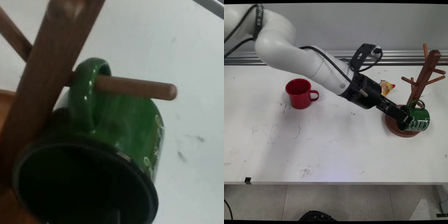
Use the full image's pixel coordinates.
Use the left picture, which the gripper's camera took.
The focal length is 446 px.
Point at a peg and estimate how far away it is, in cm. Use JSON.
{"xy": [133, 86], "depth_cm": 25.2}
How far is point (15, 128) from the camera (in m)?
0.295
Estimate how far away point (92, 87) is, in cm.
25.5
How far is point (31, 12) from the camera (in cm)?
48.5
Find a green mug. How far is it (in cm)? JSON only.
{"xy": [127, 131], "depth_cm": 27.3}
